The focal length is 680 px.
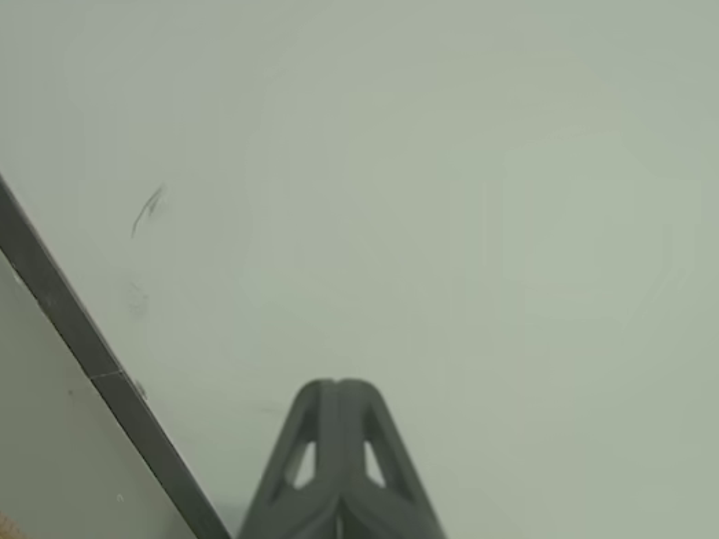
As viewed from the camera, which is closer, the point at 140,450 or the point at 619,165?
the point at 619,165

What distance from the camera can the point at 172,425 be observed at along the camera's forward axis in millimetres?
743

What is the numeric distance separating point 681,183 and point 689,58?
0.10 metres

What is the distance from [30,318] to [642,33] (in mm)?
601

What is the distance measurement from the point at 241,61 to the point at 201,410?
38.1 centimetres

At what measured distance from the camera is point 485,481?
71.2 centimetres

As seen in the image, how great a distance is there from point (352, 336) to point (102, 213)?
0.857ft

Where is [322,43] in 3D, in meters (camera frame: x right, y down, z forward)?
(-0.027, -0.173, 0.519)

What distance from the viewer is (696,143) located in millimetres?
513

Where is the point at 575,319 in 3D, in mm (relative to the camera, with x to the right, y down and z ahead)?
(196, 45, 602)

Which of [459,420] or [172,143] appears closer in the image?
[172,143]

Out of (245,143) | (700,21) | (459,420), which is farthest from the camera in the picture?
(459,420)

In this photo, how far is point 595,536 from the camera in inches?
28.60

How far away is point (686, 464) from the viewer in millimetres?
657

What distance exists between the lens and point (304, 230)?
1.963 ft

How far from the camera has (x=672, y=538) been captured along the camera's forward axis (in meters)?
0.71

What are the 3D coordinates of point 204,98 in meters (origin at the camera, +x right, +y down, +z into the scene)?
(-0.126, -0.140, 0.553)

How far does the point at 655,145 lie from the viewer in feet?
1.70

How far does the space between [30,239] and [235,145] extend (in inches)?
9.45

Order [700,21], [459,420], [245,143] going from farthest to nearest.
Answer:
[459,420] > [245,143] > [700,21]

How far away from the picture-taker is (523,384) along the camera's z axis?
2.112ft

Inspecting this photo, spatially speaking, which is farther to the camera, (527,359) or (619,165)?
(527,359)

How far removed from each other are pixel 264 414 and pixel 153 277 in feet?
0.62
